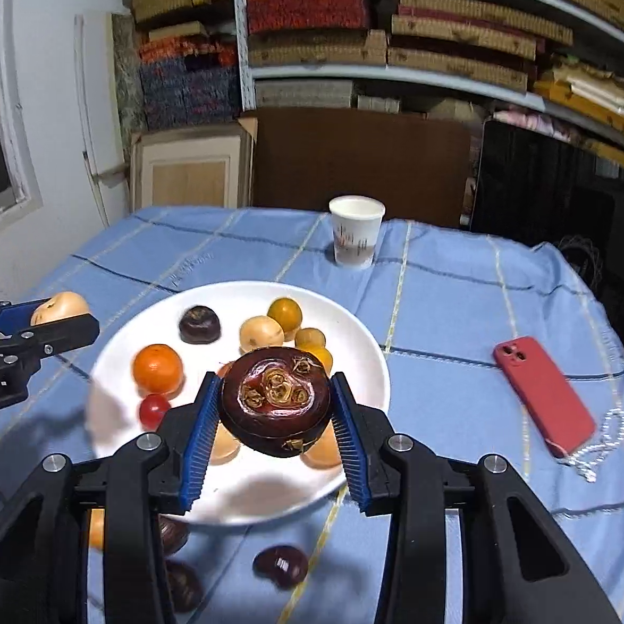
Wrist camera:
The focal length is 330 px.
Query: If a portrait-mode effect kept the foreground crisp and blurred the background, which of the orange fruit at column 157, row 366 or the paper cup would end up sharper?
Result: The orange fruit
Query: If the paper cup slides left in the image, does the sideways gap between it and the orange fruit at column 157, row 366 get smaller?
Result: Yes
Query: Counting items across the picture from one side, which side, right or left, should you count from for the paper cup to be counted before the orange fruit at column 157, row 366?
Result: Right
